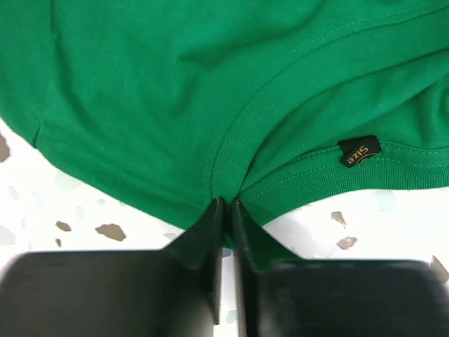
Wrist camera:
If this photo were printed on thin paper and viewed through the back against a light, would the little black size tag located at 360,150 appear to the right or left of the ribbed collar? Left.
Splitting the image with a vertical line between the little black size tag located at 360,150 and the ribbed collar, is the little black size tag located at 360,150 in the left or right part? Right.
